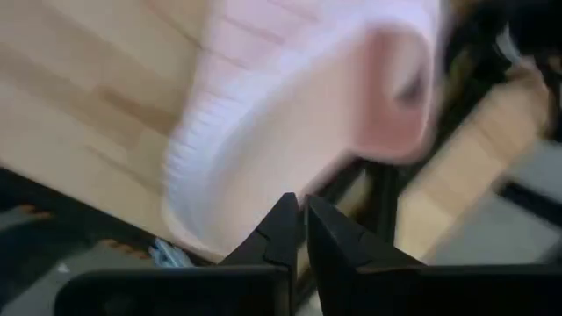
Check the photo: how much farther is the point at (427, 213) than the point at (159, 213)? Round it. 0.04 m
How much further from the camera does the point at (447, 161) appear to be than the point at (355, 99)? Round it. 0.05 m
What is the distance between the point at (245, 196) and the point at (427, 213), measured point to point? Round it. 0.22 m
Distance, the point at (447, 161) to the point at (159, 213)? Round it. 0.31 m
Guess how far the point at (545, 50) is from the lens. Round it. 0.21 m
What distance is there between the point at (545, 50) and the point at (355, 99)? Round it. 0.14 m
